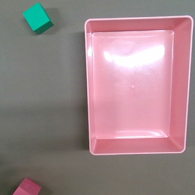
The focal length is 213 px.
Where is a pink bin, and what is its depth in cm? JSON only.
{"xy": [139, 149], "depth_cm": 55.4}
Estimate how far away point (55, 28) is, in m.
0.562
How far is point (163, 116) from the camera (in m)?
0.611
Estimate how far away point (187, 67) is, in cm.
49.5
